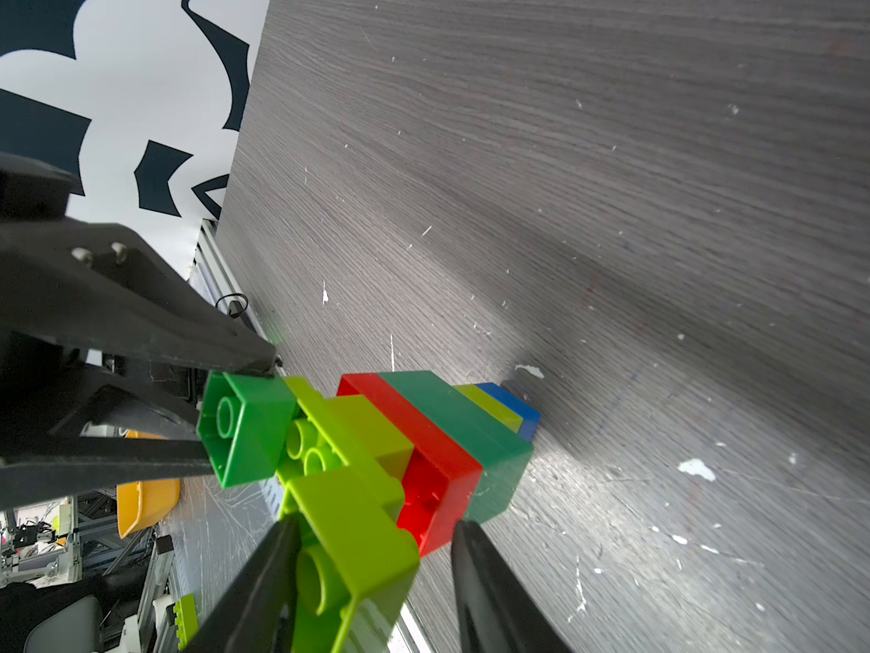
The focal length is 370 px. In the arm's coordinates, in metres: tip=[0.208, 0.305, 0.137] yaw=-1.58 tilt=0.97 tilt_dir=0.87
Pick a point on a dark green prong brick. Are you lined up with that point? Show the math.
Dark green prong brick: pixel (248, 436)
Spot straight below the gripper: (395, 534)
Offset right in the picture ≈ -0.045 m
Offset up in the picture ≈ 0.021 m
Picture right, in the arm's axes = (cos(yaw), sin(yaw)) = (cos(-1.58), sin(-1.58)) = (-0.009, -1.000)
Picture up, in the arm's axes = (-sin(yaw), cos(yaw)) = (1.000, -0.009)
Move = offset right × picture right + offset up × picture up = -0.045 × (-0.009, -1.000) + 0.021 × (1.000, -0.009) = (0.021, 0.045) m
Target = tip + move = (0.208, 0.305) + (0.021, 0.045) = (0.229, 0.350) m
Distance to move = √(0.021² + 0.045²) = 0.050 m
Lined up (within 0.02 m)? 0.050 ≥ 0.02, so no
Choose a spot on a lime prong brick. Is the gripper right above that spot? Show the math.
Lime prong brick: pixel (360, 537)
Spot straight below the gripper: (395, 534)
Offset right in the picture ≈ 0.005 m, ignoring height (the point only appears left of the landing spot because of the viewpoint)
Offset up in the picture ≈ 0.006 m
Picture right, in the arm's axes = (cos(yaw), sin(yaw)) = (cos(-1.58), sin(-1.58)) = (-0.009, -1.000)
Picture up, in the arm's axes = (-sin(yaw), cos(yaw)) = (1.000, -0.009)
Move = offset right × picture right + offset up × picture up = 0.005 × (-0.009, -1.000) + 0.006 × (1.000, -0.009) = (0.006, -0.005) m
Target = tip + move = (0.208, 0.305) + (0.006, -0.005) = (0.214, 0.300) m
Distance to move = √(0.006² + (-0.005)²) = 0.008 m
Lined up (within 0.02 m)? 0.008 < 0.02, so yes
